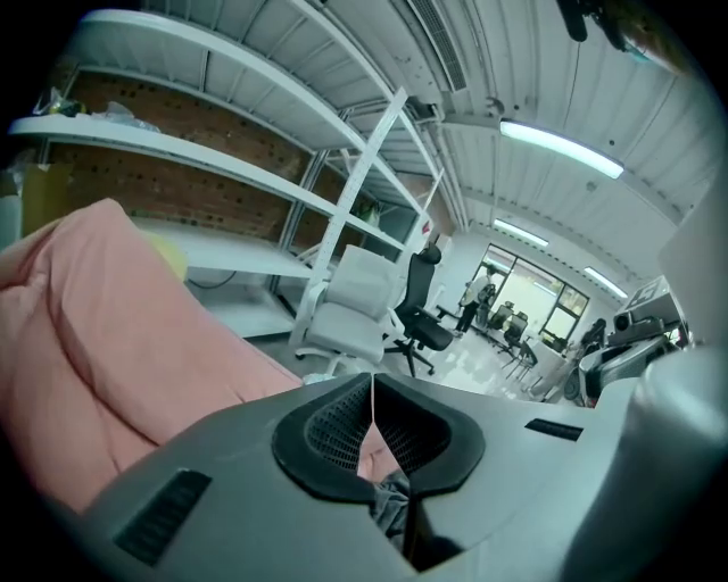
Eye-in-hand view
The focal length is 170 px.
depth of the surface at 354,146
Round it. Say it as you would aloud. -> Eighty-three centimetres.
Measure the straight-line distance from the white office chair seen at 348,304 to the surface at 226,183. Round it. Say it as you would aloud. -> One hundred twenty-seven centimetres.
Which has the larger distance to the camera, the surface at 289,296 or the white office chair seen at 348,304? -> The surface at 289,296.
